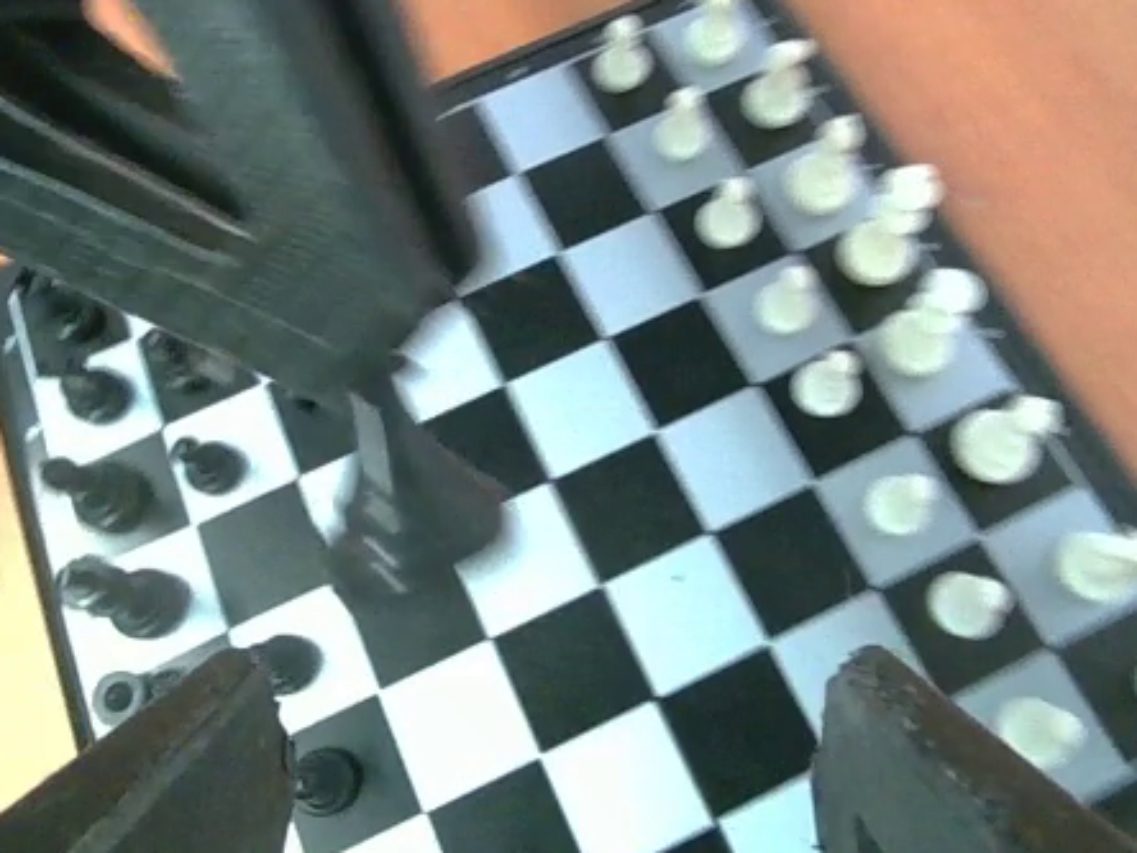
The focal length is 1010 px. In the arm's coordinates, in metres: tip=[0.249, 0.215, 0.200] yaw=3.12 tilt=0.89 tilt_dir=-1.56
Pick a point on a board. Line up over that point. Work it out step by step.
Board: at (580, 726)
Where the gripper would land: (581, 772)
Error right in the picture ≈ 0.000 m
Error up in the picture ≈ 0.011 m
Picture right, in the arm's axes = (cos(yaw), sin(yaw)) = (cos(3.12), sin(3.12)) = (-1.000, 0.022)
Picture up, in the arm's axes = (-sin(yaw), cos(yaw)) = (-0.022, -1.000)
Move = error right × picture right + error up × picture up = 0.000 × (-1.000, 0.022) + 0.011 × (-0.022, -1.000) = (0.000, -0.011) m
Goal = tip + move = (0.249, 0.215) + (0.000, -0.011) = (0.249, 0.204) m
Length of the move = √(0.000² + (-0.011)²) = 0.011 m
Already lined up (within 0.02 m)? 0.011 < 0.02, so yes
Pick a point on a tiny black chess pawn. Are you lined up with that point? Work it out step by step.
Tiny black chess pawn: at (147, 603)
Where the gripper would land: (581, 772)
Error right in the picture ≈ -0.113 m
Error up in the picture ≈ 0.039 m
Picture right, in the arm's axes = (cos(yaw), sin(yaw)) = (cos(3.12), sin(3.12)) = (-1.000, 0.022)
Picture up, in the arm's axes = (-sin(yaw), cos(yaw)) = (-0.022, -1.000)
Move = error right × picture right + error up × picture up = -0.113 × (-1.000, 0.022) + 0.039 × (-0.022, -1.000) = (0.112, -0.041) m
Goal = tip + move = (0.249, 0.215) + (0.112, -0.041) = (0.361, 0.174) m
Length of the move = √(0.112² + (-0.041)²) = 0.119 m
Lined up (within 0.02 m)? 0.119 ≥ 0.02, so no
